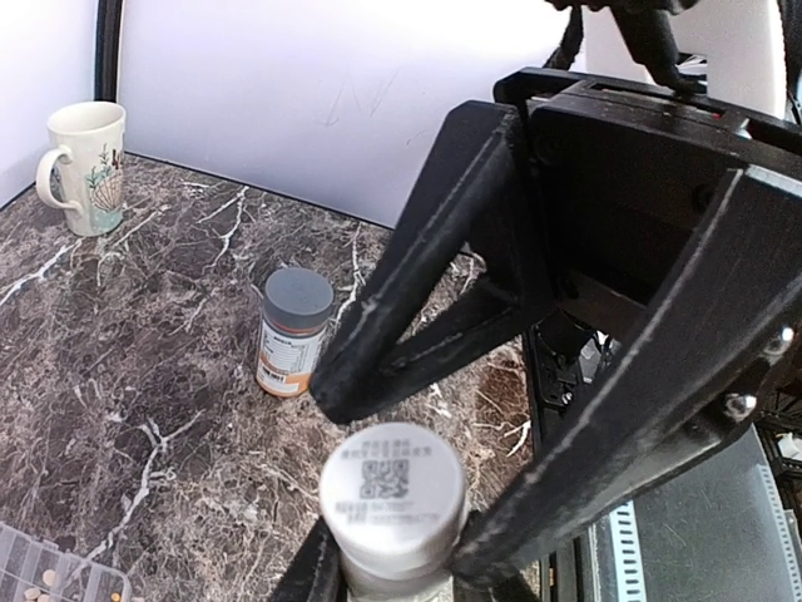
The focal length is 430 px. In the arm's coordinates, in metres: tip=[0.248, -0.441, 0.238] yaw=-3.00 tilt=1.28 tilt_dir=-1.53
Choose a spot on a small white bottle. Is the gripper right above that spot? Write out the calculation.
Small white bottle: pixel (394, 508)
Spot straight below the gripper: (400, 531)
Error right in the picture ≈ -0.011 m
Error up in the picture ≈ -0.007 m (measured in the arm's xy plane; from this camera angle, the point appears above the landing spot)
Picture right, in the arm's axes = (cos(yaw), sin(yaw)) = (cos(-3.00), sin(-3.00)) = (-0.990, -0.141)
Picture up, in the arm's axes = (-sin(yaw), cos(yaw)) = (0.141, -0.990)
Move = error right × picture right + error up × picture up = -0.011 × (-0.990, -0.141) + (-0.007) × (0.141, -0.990) = (0.010, 0.008) m
Target = tip + move = (0.248, -0.441) + (0.010, 0.008) = (0.258, -0.433) m
Distance to move = √(0.010² + 0.008²) = 0.013 m
Lined up (within 0.02 m)? 0.013 < 0.02, so yes
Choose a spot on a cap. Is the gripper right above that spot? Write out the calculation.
Cap: pixel (298, 297)
Spot straight below the gripper: (400, 531)
Error right in the picture ≈ -0.038 m
Error up in the picture ≈ 0.197 m
Picture right, in the arm's axes = (cos(yaw), sin(yaw)) = (cos(-3.00), sin(-3.00)) = (-0.990, -0.141)
Picture up, in the arm's axes = (-sin(yaw), cos(yaw)) = (0.141, -0.990)
Move = error right × picture right + error up × picture up = -0.038 × (-0.990, -0.141) + 0.197 × (0.141, -0.990) = (0.065, -0.190) m
Target = tip + move = (0.248, -0.441) + (0.065, -0.190) = (0.313, -0.631) m
Distance to move = √(0.065² + (-0.190)²) = 0.201 m
Lined up (within 0.02 m)? 0.201 ≥ 0.02, so no
